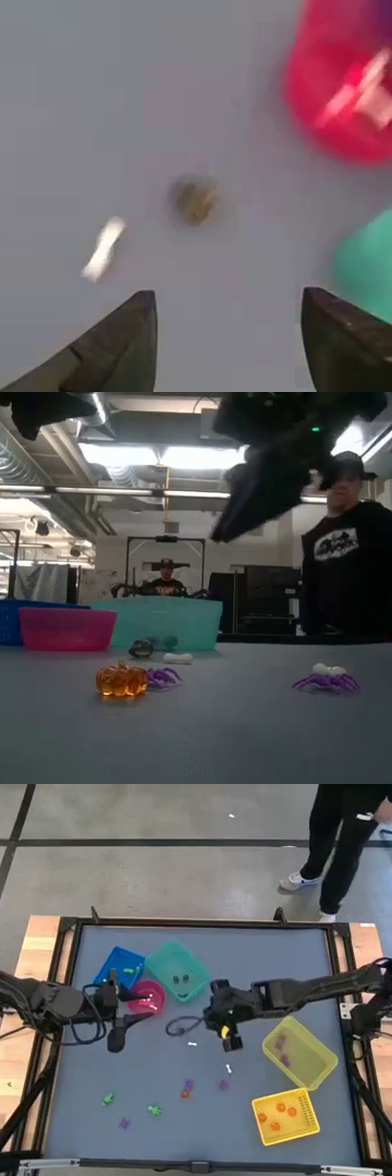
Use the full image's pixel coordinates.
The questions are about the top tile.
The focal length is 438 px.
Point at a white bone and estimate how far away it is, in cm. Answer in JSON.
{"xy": [104, 249], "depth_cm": 22.2}
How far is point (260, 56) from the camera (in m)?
0.279
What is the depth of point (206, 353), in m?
0.223
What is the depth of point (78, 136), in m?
0.238
